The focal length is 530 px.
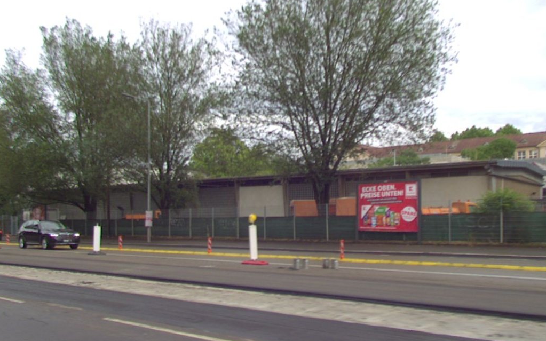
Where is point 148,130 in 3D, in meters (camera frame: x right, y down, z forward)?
(-10.66, -3.27, 45.79)

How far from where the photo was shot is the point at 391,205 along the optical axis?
1134 inches

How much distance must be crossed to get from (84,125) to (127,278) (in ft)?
111

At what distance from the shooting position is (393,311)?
923 centimetres

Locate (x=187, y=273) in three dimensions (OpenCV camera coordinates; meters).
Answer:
(-2.55, 2.99, 15.67)

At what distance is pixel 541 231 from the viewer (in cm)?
2410

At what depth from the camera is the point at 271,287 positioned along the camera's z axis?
12064 mm

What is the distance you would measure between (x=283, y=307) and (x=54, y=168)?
38176 millimetres

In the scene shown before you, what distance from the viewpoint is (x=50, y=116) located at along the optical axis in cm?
4490

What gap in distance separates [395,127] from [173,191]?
57.2ft

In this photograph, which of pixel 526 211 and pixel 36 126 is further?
pixel 36 126

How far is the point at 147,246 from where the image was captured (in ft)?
125

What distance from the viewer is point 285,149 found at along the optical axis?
29.5 meters

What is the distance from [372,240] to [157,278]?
17.2 metres

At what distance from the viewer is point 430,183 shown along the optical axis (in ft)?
128

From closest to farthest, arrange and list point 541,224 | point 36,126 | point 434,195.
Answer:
point 541,224
point 434,195
point 36,126

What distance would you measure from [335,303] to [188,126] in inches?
1209

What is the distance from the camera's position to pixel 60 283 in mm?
15309

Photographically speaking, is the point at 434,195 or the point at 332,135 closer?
the point at 332,135

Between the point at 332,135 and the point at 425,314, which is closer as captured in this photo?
the point at 425,314

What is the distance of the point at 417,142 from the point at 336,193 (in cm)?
1392

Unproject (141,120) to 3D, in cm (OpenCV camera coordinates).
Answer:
(-1077, -391, 4379)

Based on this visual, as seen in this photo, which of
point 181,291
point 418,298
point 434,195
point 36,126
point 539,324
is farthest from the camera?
point 36,126
